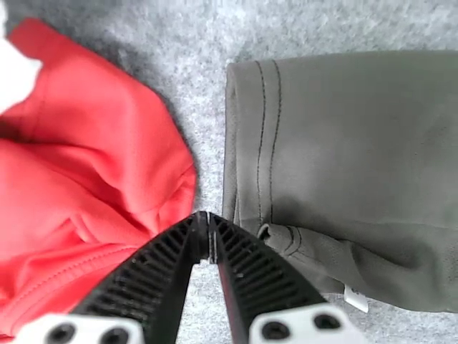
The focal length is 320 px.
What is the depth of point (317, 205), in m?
0.174
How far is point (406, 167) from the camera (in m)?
0.162
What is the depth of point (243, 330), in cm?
7.5
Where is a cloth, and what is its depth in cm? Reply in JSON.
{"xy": [340, 163], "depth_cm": 16.1}
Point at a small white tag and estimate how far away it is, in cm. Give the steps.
Pixel: (352, 295)
Edges: (344, 292), (368, 306)
Size in the image = sqrt((368 - 344)^2 + (306 - 292)^2) = 28 px
True size: about 1.6 cm
Depth = focal length * true size / size in the image = 320 * 1.6 / 28 = 18.3 cm
